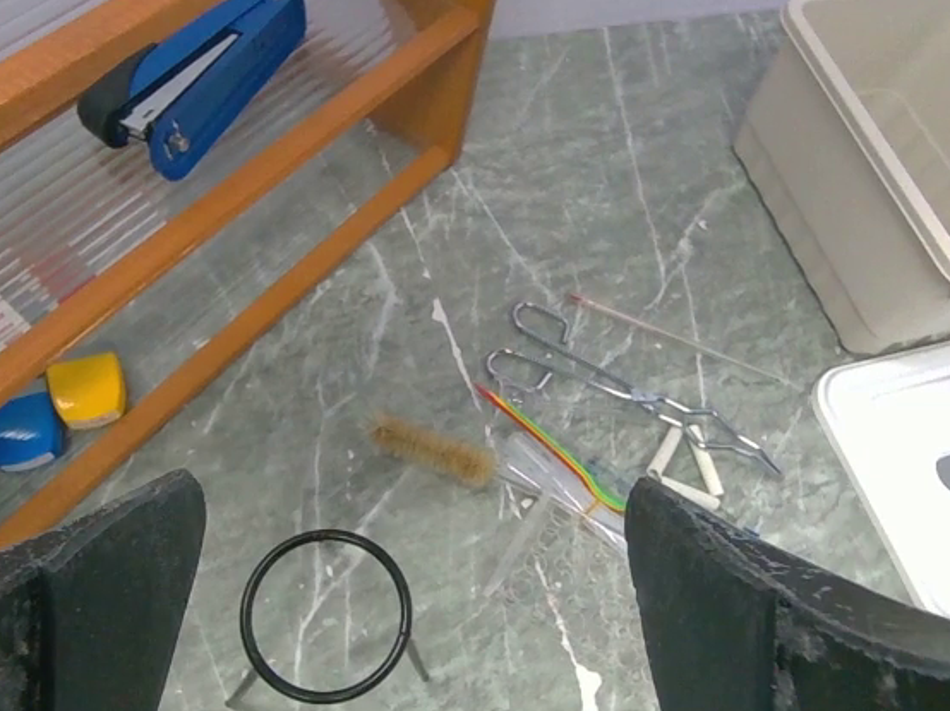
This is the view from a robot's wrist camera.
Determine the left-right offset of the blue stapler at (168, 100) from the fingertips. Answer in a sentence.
Measured left/right from the fingertips, the blue stapler at (168, 100) sits 14.8 centimeters left.
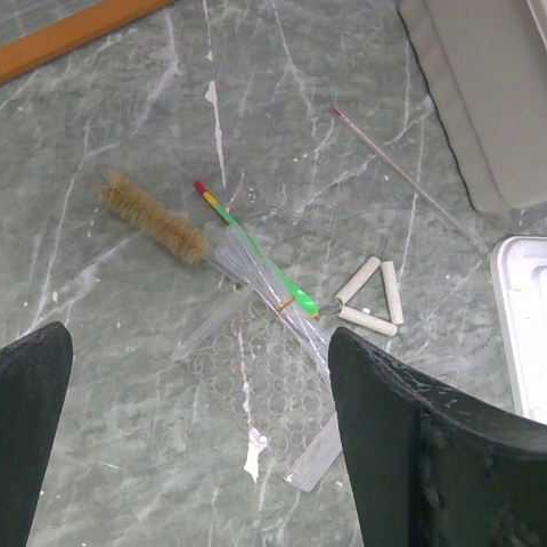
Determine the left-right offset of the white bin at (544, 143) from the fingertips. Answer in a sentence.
Measured left/right from the fingertips, the white bin at (544, 143) sits 25.9 centimeters right.
